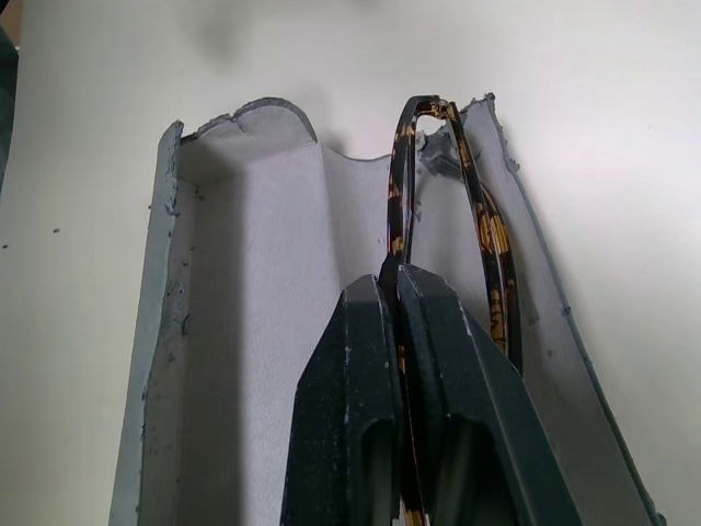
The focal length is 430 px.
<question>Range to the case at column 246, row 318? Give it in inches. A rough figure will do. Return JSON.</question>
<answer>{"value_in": 6}</answer>
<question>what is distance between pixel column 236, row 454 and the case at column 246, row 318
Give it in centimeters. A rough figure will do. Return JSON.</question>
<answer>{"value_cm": 4}</answer>
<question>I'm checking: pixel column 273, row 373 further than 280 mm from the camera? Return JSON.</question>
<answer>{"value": false}</answer>
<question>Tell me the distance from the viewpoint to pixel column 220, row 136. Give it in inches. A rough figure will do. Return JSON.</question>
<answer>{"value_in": 6}</answer>
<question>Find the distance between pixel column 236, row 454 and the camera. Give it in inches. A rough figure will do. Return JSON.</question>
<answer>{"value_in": 5}</answer>
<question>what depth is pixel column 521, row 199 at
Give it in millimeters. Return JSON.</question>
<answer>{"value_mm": 125}</answer>
